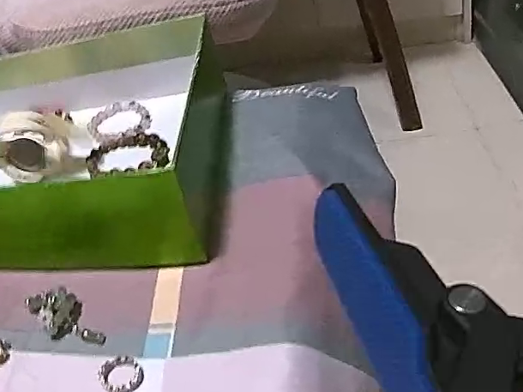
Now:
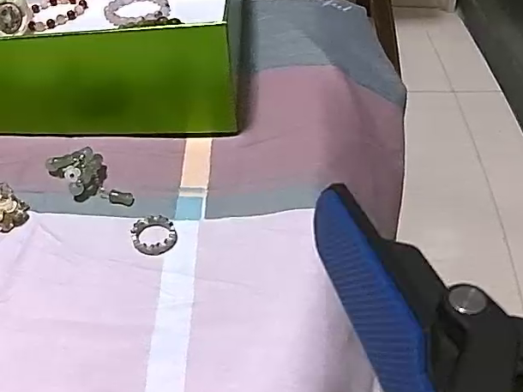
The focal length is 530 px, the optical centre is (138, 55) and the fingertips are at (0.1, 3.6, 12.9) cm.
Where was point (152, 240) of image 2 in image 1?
[118, 382]
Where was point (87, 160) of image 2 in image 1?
[60, 301]
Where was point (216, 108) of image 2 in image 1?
[187, 237]
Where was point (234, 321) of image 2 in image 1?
out of view
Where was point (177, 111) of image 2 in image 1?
[150, 240]
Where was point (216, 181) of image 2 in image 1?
[184, 315]
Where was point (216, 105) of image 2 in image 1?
[186, 233]
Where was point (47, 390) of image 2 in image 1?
out of view
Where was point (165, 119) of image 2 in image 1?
[139, 250]
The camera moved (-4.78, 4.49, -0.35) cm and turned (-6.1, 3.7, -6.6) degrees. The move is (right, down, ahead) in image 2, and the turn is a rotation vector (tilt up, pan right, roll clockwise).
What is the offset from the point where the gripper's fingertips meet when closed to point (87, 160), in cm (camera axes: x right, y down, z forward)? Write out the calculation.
Same point in image 1: (60, 301)
Lens distortion: too large to triangulate
Estimated depth ≈ 28.7 cm
Right of the camera = (x - centre x) · depth / focal length = (87 - 138) · 28.7 / 530 = -2.8 cm
Down from the camera = (y - centre y) · depth / focal length = (160 - 55) · 28.7 / 530 = 5.7 cm
From the fingertips = (right, down, depth) - fingertips = (-2.8, 5.7, 28.7) - (0.1, 3.6, 12.9) = (-2.9, 2.1, 15.8) cm
Would closing now pinch that exact spot? no
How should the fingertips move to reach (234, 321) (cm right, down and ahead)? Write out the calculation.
Same point in image 1: out of view, so can't triangulate
Estimated depth ≈ 20.1 cm
Right of the camera ≈ 4.0 cm
Down from the camera ≈ 11.2 cm
From the fingertips = (right, down, depth) - fingertips = (4.0, 11.2, 20.1) - (0.1, 3.6, 12.9) = (3.9, 7.6, 7.2) cm
Would closing now pinch that exact spot? no
